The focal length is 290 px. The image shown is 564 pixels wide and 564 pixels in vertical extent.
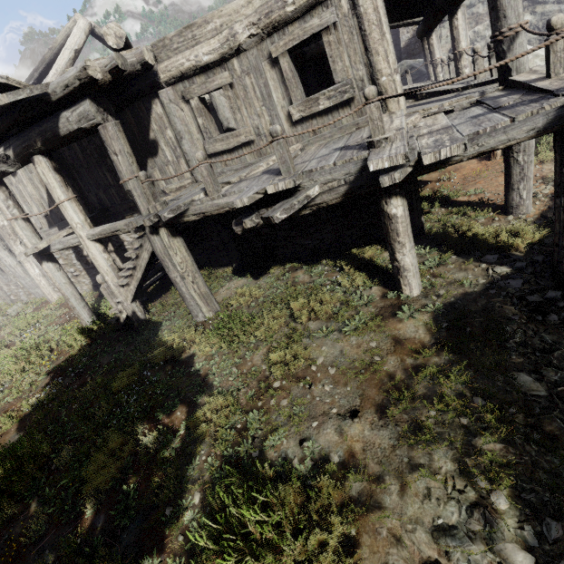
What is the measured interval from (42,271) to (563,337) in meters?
16.6

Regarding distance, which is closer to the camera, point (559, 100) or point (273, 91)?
point (559, 100)

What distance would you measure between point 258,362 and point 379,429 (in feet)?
7.99

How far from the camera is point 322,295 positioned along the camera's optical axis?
594cm

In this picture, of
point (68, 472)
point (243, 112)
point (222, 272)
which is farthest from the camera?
point (222, 272)

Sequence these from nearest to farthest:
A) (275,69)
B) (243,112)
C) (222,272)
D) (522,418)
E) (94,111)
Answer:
1. (522,418)
2. (94,111)
3. (275,69)
4. (243,112)
5. (222,272)

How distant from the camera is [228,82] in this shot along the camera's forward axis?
6.38 meters

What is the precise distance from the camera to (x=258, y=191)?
464 cm

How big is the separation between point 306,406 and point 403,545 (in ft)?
5.98

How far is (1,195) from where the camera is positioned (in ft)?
24.6

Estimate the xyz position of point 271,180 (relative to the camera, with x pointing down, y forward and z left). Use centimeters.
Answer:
(-170, 488, 18)

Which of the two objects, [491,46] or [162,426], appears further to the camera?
[491,46]

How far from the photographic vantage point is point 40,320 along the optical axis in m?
11.7

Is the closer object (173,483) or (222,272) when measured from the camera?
(173,483)

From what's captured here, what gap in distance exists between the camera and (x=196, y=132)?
7.33 m

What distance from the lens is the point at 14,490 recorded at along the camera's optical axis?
15.4 ft

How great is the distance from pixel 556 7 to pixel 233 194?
1472cm

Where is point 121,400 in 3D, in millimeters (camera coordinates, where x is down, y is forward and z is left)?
(2361, 5763, 3212)

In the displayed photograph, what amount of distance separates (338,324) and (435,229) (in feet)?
11.1

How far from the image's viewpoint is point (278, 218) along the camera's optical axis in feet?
14.5

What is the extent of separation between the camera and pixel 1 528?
4474 millimetres

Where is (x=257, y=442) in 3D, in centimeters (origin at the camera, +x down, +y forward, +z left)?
(225, 407, 34)

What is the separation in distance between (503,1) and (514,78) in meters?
1.14
